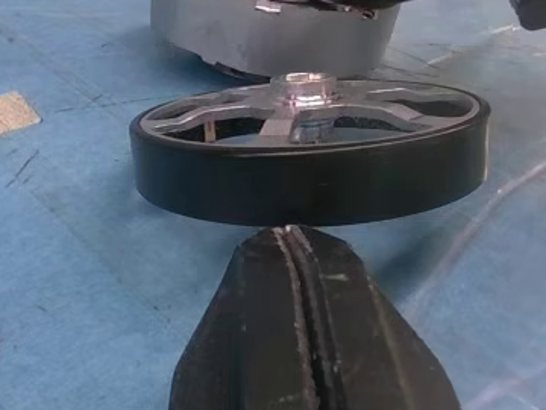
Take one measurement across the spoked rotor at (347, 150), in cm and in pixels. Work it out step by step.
Actual size: about 7.5 cm
Endpoints: (130, 146), (487, 153)
Size in pixels = sqrt((487 - 130)^2 + (153 - 146)^2) = 357 px
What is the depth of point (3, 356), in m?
0.110
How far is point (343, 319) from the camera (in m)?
0.070
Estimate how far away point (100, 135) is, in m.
0.180
